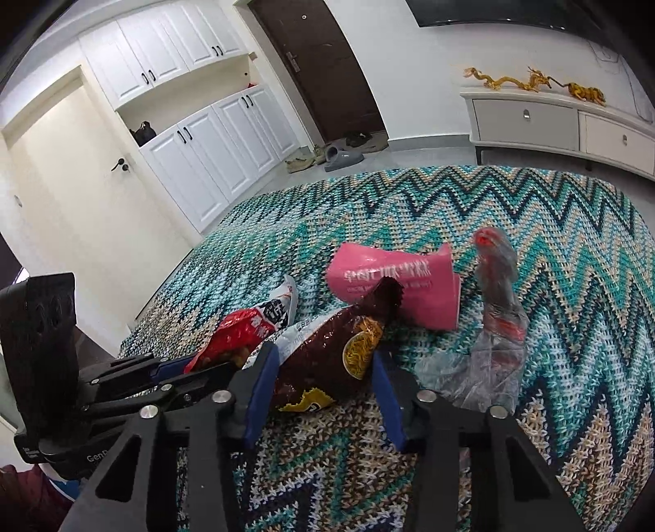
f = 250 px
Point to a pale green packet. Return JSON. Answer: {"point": null}
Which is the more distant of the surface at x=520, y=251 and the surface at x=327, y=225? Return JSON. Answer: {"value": "surface at x=327, y=225"}
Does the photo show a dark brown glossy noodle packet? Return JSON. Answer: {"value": true}
